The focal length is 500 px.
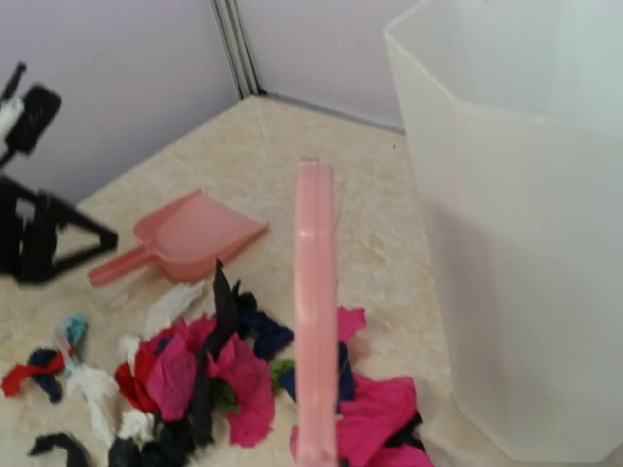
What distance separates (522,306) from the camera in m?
0.215

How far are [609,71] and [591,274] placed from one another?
182 millimetres

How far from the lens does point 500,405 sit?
0.972 ft

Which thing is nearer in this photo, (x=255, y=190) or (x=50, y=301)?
(x=50, y=301)

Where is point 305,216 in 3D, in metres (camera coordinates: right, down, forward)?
(0.000, -0.004, 0.127)

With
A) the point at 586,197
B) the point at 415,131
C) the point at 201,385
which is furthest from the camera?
the point at 201,385

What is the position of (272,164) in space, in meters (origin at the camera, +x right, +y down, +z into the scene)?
(-0.049, -0.098, 0.703)

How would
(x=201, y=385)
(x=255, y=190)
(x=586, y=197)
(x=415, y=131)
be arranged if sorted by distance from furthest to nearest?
1. (x=255, y=190)
2. (x=201, y=385)
3. (x=415, y=131)
4. (x=586, y=197)

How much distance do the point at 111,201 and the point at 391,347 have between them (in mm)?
490

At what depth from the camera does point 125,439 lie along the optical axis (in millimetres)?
368

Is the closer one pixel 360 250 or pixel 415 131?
pixel 415 131

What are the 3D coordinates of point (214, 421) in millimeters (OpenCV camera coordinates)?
(-78, 160, 405)

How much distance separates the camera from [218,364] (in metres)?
0.389

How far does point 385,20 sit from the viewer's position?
2.084 feet

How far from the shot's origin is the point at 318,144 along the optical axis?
2.365ft

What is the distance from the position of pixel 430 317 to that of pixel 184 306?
24.7 cm

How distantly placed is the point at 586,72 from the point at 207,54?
28.30 inches

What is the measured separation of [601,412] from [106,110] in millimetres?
778

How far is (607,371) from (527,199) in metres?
0.107

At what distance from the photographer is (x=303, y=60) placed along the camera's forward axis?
31.80 inches

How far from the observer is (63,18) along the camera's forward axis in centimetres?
65.9

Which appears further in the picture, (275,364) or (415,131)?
(275,364)

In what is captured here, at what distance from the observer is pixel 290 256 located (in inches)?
21.55
